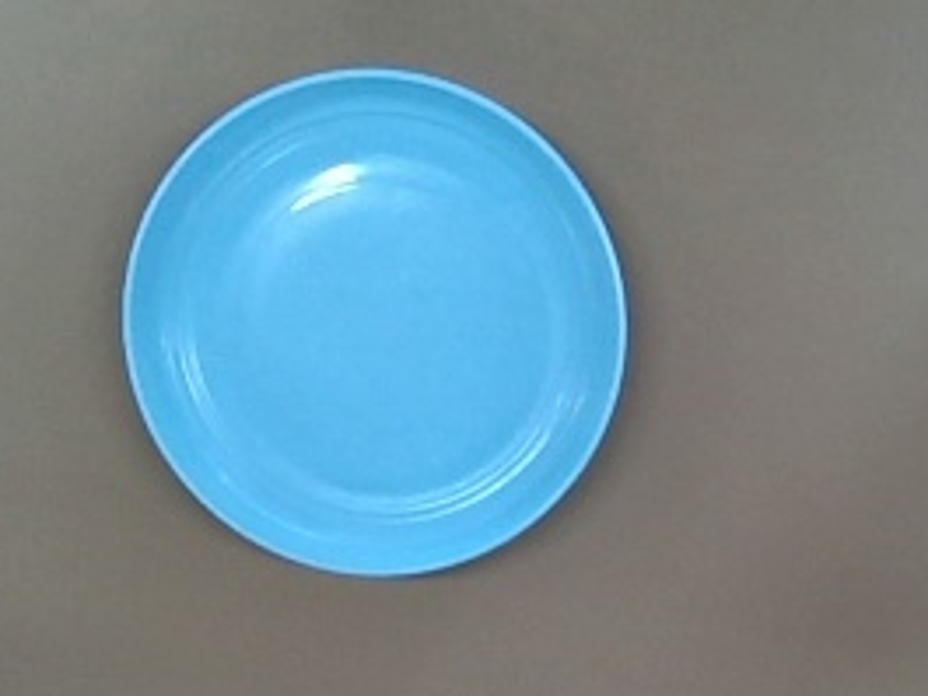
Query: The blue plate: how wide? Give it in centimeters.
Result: 19.9
